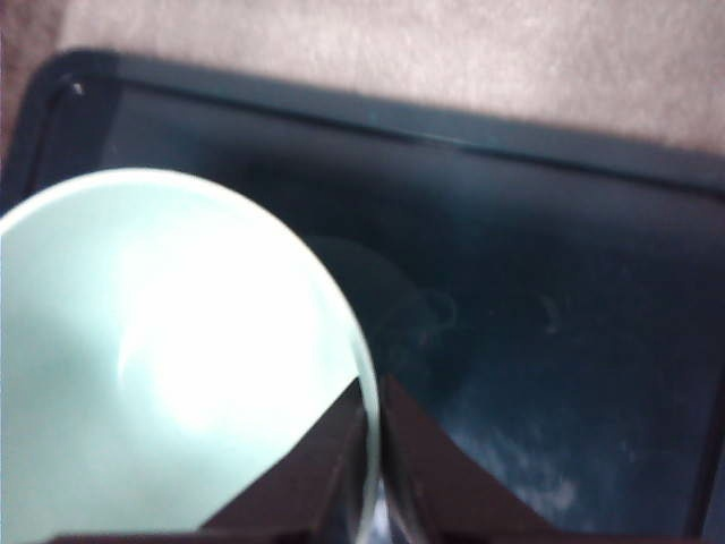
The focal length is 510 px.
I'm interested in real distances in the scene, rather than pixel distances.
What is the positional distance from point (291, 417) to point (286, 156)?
8.6 cm

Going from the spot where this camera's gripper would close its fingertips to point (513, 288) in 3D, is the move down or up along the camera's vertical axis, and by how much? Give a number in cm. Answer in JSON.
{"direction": "up", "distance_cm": 2.4}

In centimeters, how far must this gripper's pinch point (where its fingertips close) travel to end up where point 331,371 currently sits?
2.4

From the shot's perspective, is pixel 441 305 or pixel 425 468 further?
pixel 441 305

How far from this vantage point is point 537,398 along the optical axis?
0.495 feet

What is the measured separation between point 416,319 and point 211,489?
0.078 m

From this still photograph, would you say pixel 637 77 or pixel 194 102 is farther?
pixel 194 102

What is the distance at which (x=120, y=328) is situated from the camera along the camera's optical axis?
155 mm

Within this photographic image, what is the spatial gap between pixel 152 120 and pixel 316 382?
115mm

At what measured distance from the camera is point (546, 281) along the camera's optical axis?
153mm

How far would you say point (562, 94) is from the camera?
6.21 inches

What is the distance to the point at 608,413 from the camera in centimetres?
14.6

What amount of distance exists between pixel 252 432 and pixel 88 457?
0.046 m

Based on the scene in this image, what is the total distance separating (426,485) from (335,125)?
0.126m

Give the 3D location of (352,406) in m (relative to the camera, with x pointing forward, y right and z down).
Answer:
(0.103, -0.004, 0.027)

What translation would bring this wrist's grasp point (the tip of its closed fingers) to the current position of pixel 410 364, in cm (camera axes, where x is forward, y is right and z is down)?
(3.7, 1.1, 0.0)

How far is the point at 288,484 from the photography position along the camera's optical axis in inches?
3.02

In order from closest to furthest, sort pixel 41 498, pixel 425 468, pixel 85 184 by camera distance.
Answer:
pixel 425 468
pixel 85 184
pixel 41 498

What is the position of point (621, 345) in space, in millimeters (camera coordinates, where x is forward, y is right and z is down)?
(147, 71, 21)

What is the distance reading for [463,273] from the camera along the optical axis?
6.24 inches

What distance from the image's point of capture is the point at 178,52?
7.46 inches

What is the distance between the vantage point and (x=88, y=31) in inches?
7.85

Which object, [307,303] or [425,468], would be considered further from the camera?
[307,303]

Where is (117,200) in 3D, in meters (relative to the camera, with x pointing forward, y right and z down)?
(0.121, -0.060, -0.017)

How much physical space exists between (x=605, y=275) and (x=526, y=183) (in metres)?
0.036

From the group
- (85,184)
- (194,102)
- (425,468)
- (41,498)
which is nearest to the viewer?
(425,468)

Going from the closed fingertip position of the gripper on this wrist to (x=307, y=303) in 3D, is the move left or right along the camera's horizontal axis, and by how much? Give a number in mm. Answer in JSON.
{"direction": "left", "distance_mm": 19}
